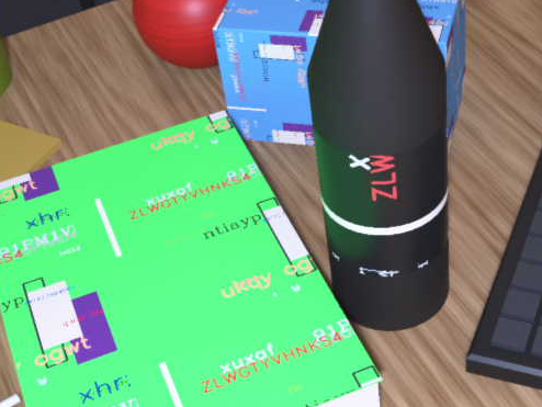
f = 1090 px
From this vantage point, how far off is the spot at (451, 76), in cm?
60.6 centimetres.
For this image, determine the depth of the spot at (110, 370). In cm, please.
49.5 centimetres.
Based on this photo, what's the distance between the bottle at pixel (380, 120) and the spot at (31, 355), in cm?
19.7 centimetres.
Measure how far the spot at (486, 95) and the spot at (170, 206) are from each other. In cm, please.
21.8 centimetres.
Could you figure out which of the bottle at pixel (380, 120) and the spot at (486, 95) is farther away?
The spot at (486, 95).
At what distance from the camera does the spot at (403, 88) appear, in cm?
44.1 centimetres.
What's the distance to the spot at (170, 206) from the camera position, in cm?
57.1 centimetres.
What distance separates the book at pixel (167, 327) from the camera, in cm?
51.0 centimetres.
